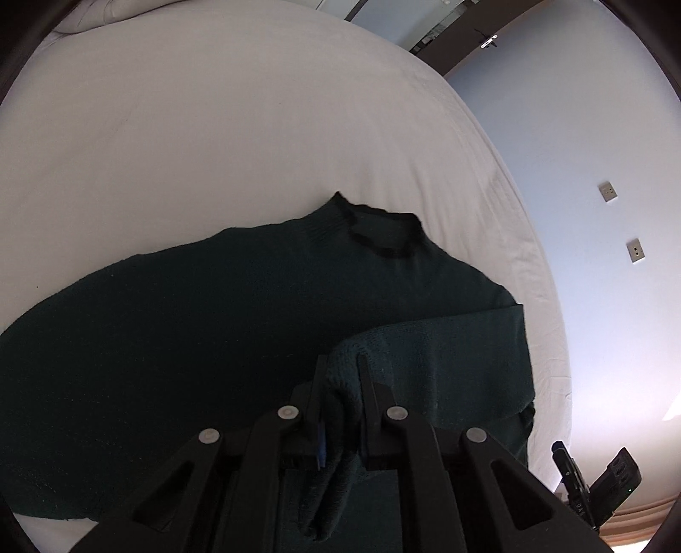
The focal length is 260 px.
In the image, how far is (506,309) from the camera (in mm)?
305

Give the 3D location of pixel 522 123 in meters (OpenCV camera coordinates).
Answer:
(1.006, -0.950, 0.955)

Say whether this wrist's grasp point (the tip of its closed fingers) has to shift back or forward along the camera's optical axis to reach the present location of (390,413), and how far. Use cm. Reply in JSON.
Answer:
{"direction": "back", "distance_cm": 5.4}

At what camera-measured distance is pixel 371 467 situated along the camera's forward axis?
6.5cm

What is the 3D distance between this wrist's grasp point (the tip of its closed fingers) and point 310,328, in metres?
0.055

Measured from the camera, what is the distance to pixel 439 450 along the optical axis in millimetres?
64

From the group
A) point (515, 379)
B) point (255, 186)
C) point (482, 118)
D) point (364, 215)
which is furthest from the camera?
point (482, 118)

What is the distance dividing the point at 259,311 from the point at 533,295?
1.659ft

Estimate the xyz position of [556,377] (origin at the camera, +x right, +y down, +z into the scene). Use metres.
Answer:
(0.447, 0.171, 0.387)

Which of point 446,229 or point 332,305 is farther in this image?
point 446,229

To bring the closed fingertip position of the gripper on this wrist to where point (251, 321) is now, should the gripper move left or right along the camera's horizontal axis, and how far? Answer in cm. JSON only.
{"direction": "left", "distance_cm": 5.6}

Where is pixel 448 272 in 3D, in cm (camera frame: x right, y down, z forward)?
(12.0, -2.5, 27.4)

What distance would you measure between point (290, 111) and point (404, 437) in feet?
1.052

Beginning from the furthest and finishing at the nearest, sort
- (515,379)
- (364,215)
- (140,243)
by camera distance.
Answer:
(515,379) > (364,215) > (140,243)

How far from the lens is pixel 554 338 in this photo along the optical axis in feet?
1.393

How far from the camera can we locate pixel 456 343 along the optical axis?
0.777 feet

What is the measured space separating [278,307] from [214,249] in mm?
58

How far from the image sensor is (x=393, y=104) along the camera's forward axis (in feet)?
1.277

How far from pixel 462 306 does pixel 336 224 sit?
0.169 m

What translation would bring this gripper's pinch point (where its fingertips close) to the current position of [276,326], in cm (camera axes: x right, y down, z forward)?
(-4.2, -1.4, 3.7)

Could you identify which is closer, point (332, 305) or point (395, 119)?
point (332, 305)

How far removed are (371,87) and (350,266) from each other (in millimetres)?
410

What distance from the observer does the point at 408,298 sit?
233 millimetres

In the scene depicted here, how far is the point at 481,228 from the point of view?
379 mm

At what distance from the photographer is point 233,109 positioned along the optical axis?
8.16 inches

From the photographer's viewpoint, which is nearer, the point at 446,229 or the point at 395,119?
the point at 446,229

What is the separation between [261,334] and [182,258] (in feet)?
0.234
